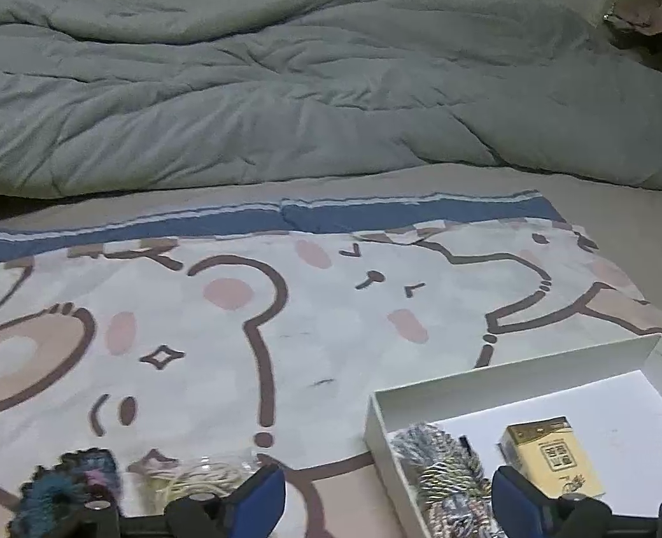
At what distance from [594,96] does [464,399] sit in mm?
910

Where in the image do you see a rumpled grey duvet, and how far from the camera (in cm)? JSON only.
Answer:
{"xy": [263, 91], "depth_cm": 69.4}

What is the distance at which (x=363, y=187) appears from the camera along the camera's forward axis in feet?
2.215

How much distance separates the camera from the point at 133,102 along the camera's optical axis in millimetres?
619

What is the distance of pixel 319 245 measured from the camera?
51.0 cm

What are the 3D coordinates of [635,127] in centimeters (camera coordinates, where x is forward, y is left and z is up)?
(88.2, -66.0, 35.7)

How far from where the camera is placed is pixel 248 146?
0.659 meters

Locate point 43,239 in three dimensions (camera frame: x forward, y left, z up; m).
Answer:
(0.480, 0.333, 0.051)

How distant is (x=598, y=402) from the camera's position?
0.370 m

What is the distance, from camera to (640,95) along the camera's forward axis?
91.6 centimetres

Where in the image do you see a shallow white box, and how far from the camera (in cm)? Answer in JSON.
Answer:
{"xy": [517, 365], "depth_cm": 34.1}

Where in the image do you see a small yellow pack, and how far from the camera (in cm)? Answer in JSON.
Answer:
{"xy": [549, 451], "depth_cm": 29.3}

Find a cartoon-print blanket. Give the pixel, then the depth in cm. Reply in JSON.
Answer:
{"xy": [199, 333], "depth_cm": 39.4}

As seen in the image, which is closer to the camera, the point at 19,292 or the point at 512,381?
the point at 512,381

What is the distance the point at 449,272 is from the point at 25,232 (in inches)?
19.90

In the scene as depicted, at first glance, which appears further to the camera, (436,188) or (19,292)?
(436,188)

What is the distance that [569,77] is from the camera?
0.944 m

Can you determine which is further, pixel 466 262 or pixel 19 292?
pixel 466 262

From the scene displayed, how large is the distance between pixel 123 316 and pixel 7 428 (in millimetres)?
145

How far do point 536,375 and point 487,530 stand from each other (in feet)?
0.506

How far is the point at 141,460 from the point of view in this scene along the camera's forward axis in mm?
291
